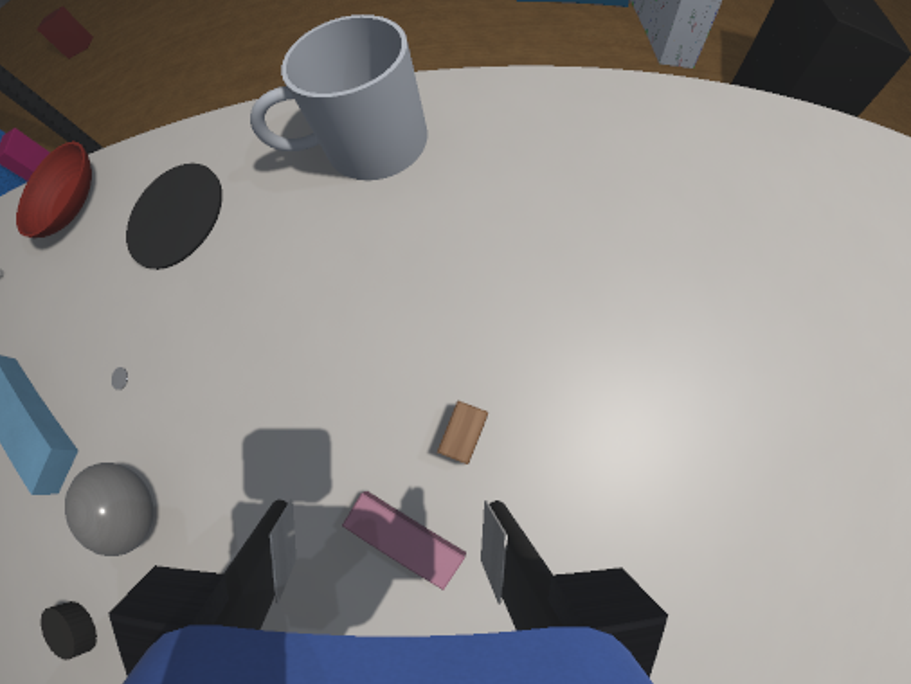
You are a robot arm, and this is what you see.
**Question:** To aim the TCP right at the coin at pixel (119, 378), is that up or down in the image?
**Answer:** Up

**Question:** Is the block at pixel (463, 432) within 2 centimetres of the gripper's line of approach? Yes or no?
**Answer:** No

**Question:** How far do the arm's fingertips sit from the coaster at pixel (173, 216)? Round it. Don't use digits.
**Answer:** Thirty-two centimetres

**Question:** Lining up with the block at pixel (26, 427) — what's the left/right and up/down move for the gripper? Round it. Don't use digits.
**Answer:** Left thirty-one centimetres; up zero centimetres

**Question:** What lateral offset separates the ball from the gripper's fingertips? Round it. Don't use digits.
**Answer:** Left eighteen centimetres

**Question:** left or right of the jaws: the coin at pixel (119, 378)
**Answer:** Left

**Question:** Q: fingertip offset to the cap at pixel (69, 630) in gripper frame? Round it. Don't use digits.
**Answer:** Left twenty-six centimetres; down sixteen centimetres; forward eleven centimetres

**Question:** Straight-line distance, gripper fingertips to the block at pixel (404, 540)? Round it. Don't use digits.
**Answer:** Eleven centimetres

